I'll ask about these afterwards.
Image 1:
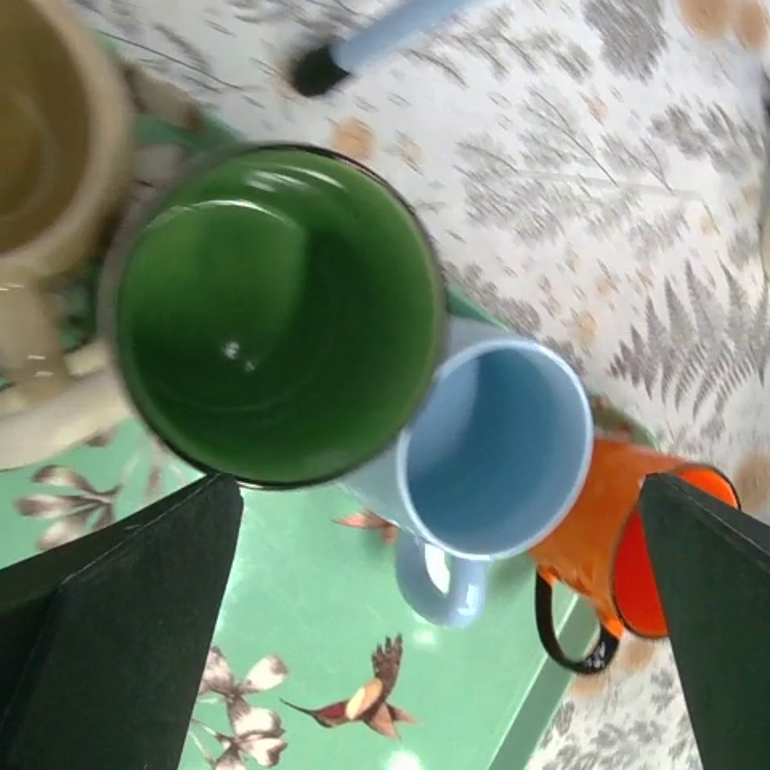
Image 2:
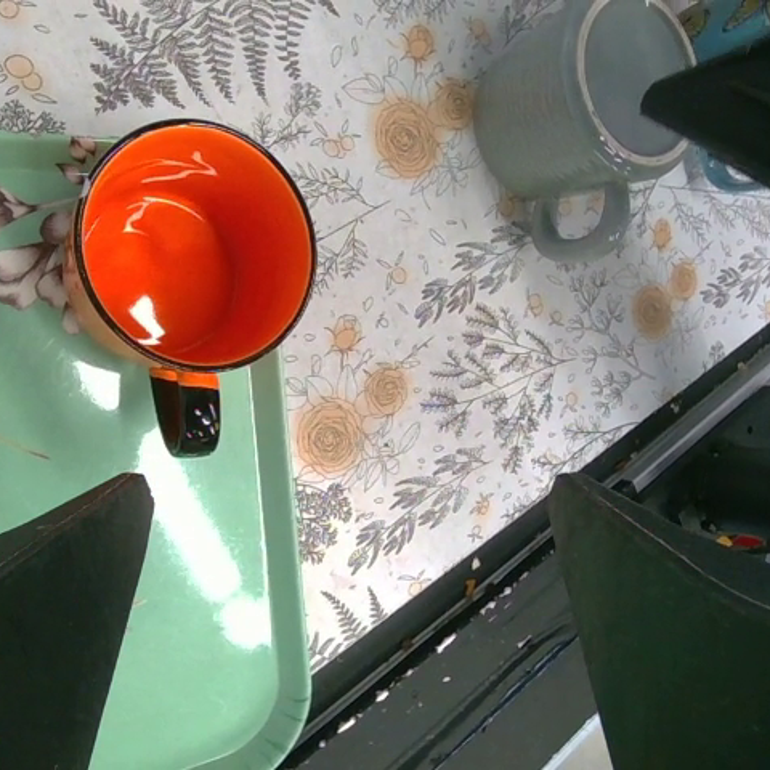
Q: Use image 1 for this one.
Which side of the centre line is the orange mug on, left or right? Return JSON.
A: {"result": "right"}
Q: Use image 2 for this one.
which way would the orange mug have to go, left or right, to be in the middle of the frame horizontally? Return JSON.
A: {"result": "right"}
